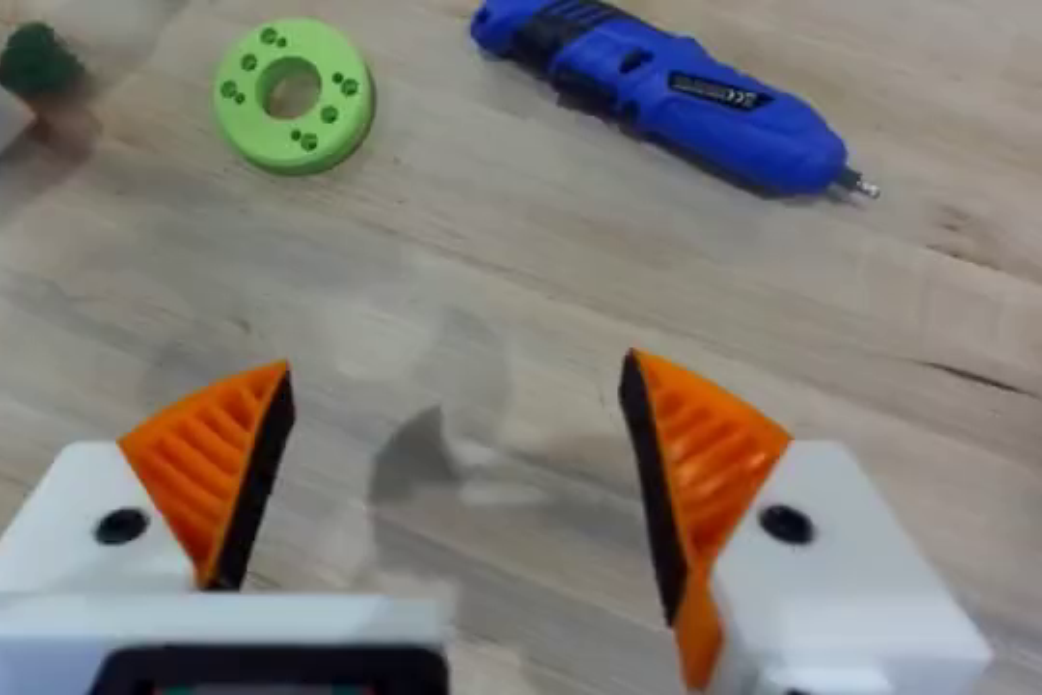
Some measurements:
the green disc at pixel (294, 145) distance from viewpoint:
39.5 cm
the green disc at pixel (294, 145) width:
9.1 cm
